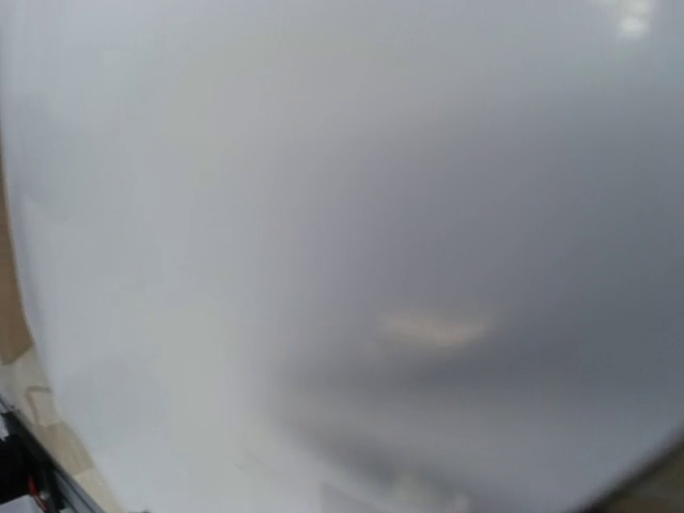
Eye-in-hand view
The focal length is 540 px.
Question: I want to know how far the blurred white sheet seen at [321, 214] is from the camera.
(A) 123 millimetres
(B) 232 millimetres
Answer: (A) 123 millimetres

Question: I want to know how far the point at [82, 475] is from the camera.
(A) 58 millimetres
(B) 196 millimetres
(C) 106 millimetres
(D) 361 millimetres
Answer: (D) 361 millimetres

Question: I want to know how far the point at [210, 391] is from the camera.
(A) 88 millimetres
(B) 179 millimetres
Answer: (B) 179 millimetres

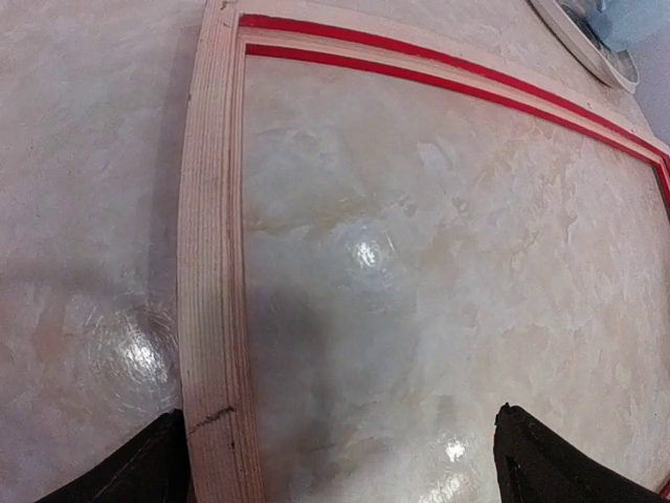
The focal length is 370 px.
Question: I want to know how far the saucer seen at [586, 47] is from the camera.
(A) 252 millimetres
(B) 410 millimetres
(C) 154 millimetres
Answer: (A) 252 millimetres

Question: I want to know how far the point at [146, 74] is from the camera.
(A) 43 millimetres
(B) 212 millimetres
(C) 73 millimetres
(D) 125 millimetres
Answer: (D) 125 millimetres

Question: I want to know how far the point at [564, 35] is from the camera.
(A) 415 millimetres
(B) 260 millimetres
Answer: (B) 260 millimetres

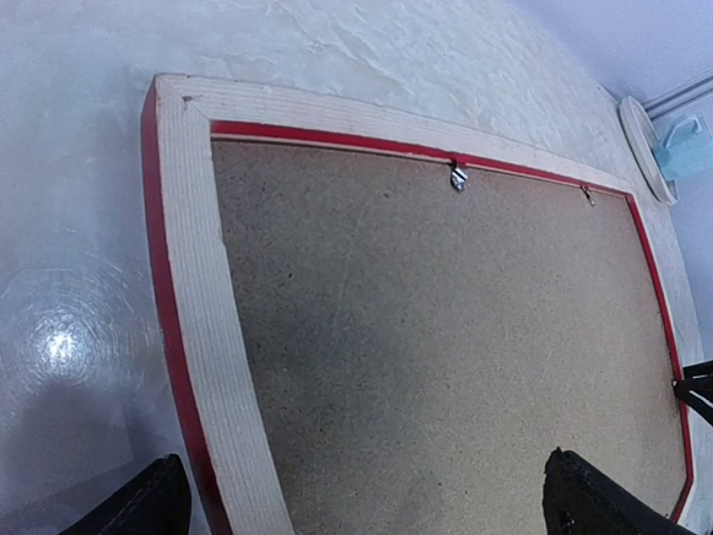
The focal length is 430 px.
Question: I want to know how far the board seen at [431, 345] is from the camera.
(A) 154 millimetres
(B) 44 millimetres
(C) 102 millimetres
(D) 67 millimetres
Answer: (A) 154 millimetres

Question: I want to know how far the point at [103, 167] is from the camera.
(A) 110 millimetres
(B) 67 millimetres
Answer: (A) 110 millimetres

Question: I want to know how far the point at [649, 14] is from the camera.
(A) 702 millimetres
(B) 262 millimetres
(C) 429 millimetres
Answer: (C) 429 millimetres

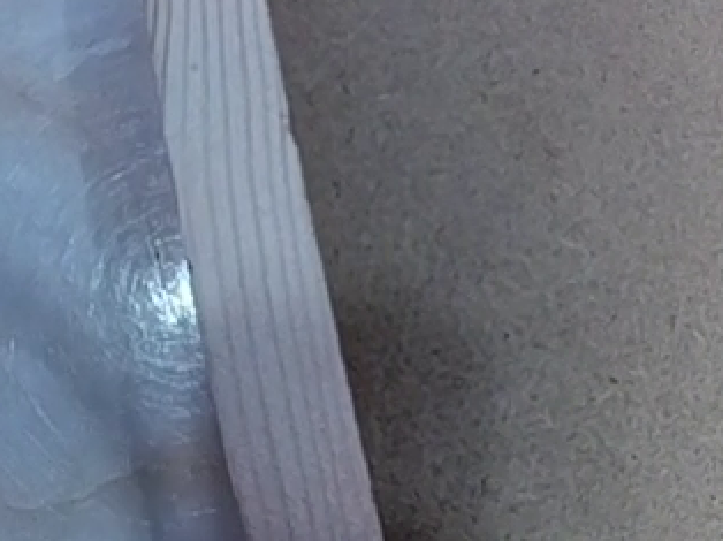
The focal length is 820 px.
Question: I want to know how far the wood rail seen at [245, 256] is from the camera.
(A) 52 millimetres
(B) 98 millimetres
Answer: (B) 98 millimetres

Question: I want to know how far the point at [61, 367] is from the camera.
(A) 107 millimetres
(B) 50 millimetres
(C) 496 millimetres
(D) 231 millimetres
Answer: (A) 107 millimetres

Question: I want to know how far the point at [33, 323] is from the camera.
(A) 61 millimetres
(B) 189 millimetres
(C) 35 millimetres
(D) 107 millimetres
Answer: (D) 107 millimetres

